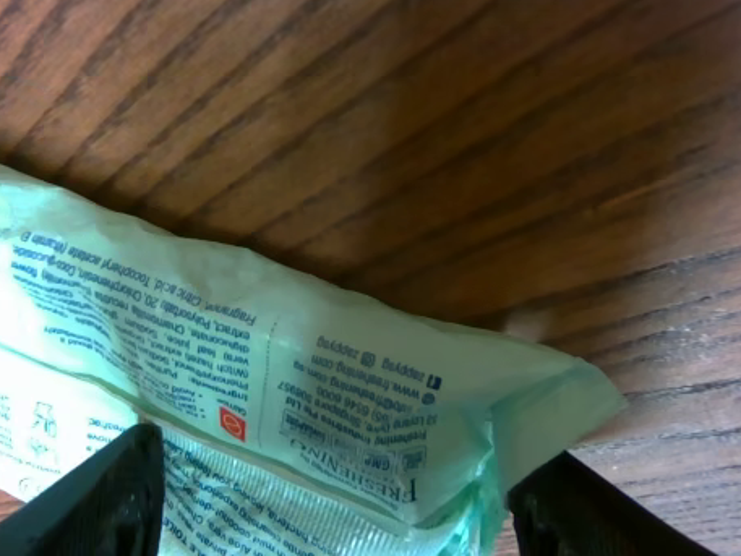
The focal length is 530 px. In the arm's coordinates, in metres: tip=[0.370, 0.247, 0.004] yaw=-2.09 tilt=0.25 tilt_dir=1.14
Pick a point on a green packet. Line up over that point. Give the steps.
Green packet: pixel (360, 417)
Spot straight below the gripper: (349, 454)
Error right in the picture ≈ 0.004 m
Error up in the picture ≈ 0.014 m
Picture right, in the arm's axes = (cos(yaw), sin(yaw)) = (cos(-2.09), sin(-2.09)) = (-0.496, -0.868)
Picture up, in the arm's axes = (-sin(yaw), cos(yaw)) = (0.868, -0.496)
Move = error right × picture right + error up × picture up = 0.004 × (-0.496, -0.868) + 0.014 × (0.868, -0.496) = (0.010, -0.010) m
Goal = tip + move = (0.370, 0.247) + (0.010, -0.010) = (0.380, 0.237) m
Length of the move = √(0.010² + (-0.010)²) = 0.014 m
Lined up already (within 0.02 m)? 0.014 < 0.02, so yes
